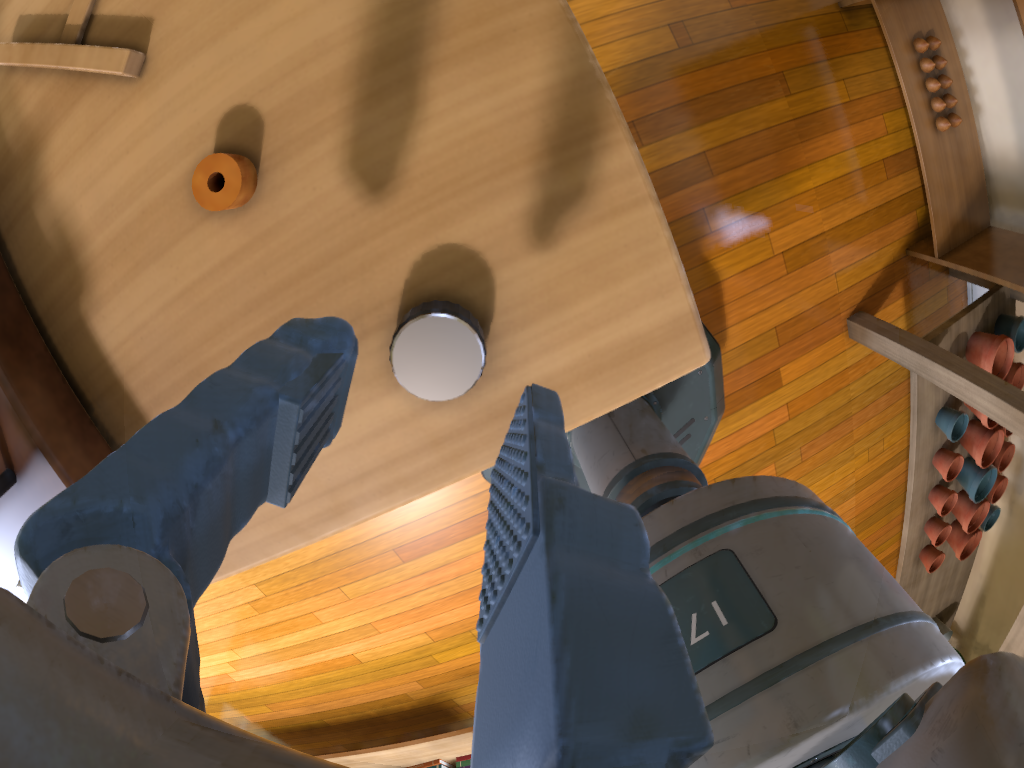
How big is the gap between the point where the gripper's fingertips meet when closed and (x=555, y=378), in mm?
52

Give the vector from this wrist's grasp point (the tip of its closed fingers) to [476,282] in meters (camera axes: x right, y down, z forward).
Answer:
(-0.011, -0.049, 0.029)

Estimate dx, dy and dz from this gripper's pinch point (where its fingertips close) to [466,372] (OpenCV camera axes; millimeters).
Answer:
(-14, -17, 24)

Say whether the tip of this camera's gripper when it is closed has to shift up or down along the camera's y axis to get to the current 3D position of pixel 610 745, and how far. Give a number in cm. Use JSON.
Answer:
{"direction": "down", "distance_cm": 2.3}

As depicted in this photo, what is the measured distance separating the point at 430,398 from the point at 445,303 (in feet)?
0.110

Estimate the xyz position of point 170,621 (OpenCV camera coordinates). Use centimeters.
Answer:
(-3.6, 2.5, 3.9)

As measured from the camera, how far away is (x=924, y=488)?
1.046m

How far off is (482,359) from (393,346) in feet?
0.100

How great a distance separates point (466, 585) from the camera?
4.210 ft

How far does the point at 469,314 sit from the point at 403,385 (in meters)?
0.034

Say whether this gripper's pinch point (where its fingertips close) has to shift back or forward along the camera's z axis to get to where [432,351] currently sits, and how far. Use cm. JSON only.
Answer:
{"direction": "forward", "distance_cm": 2.0}

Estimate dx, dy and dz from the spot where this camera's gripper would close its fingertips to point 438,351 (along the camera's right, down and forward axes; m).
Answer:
(-0.023, -0.024, 0.020)

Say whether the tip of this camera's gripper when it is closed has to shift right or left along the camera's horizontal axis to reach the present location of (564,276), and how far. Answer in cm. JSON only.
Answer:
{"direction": "right", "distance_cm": 2.1}

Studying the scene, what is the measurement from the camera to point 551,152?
0.517ft

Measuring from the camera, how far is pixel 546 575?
6.5 cm

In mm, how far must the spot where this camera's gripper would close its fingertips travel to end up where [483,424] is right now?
52

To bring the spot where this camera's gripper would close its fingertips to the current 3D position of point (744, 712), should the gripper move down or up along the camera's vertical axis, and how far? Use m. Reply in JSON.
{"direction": "down", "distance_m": 0.194}

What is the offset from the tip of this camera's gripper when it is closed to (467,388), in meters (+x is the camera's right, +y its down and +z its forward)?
(-0.014, -0.012, 0.026)

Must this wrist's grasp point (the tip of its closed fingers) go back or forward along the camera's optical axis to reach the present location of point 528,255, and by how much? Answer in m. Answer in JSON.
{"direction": "forward", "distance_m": 0.027}

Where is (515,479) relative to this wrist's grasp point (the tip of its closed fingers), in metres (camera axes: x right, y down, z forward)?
(0.002, 0.007, -0.040)
